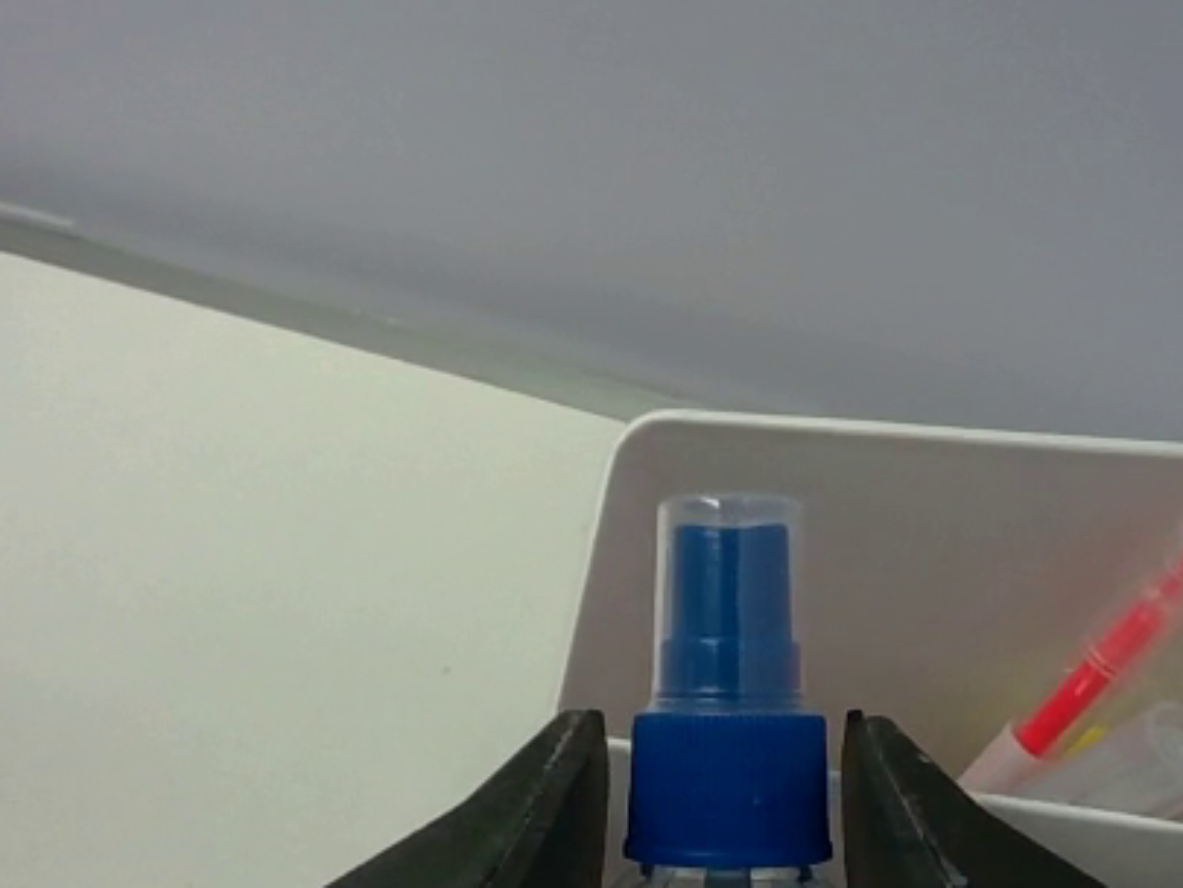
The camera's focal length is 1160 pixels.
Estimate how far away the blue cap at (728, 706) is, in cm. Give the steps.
Actual span ≈ 4.0 cm
Edge pixels: (728, 498), (728, 866)
Apparent span = 866 − 498 = 368 px
Depth = focal length × actual span / apparent span = 1160 × 4.0 / 368 = 12.6 cm
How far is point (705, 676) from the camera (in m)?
0.124
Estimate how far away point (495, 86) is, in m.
0.368
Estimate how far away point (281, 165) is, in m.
0.456
